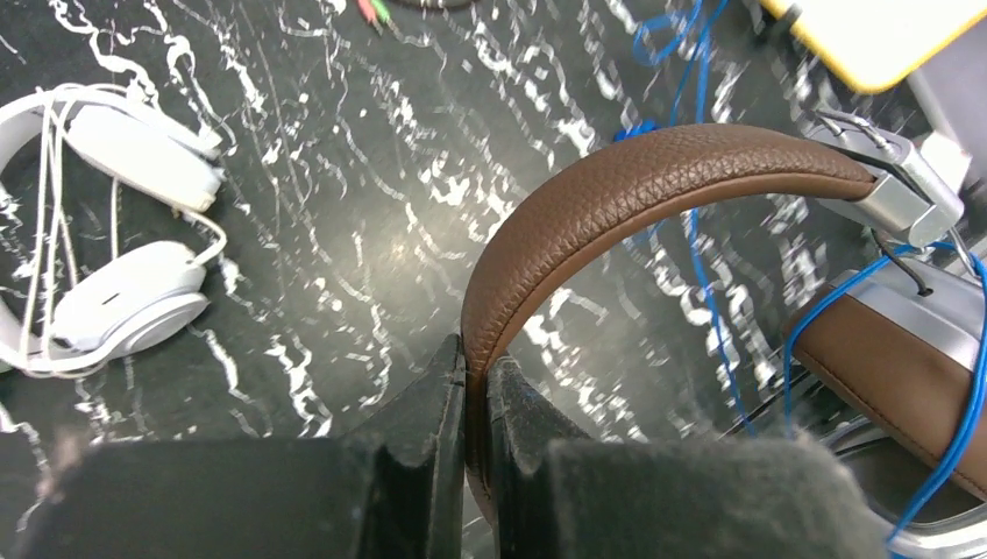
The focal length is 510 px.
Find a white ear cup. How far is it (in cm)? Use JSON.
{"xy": [121, 146], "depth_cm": 31.2}
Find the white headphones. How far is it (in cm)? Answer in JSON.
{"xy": [125, 309], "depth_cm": 30.5}
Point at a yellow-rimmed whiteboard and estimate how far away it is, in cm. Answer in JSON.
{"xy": [872, 37], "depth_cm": 48.3}
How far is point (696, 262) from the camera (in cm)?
48.1
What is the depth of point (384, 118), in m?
0.426
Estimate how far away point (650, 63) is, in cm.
48.8
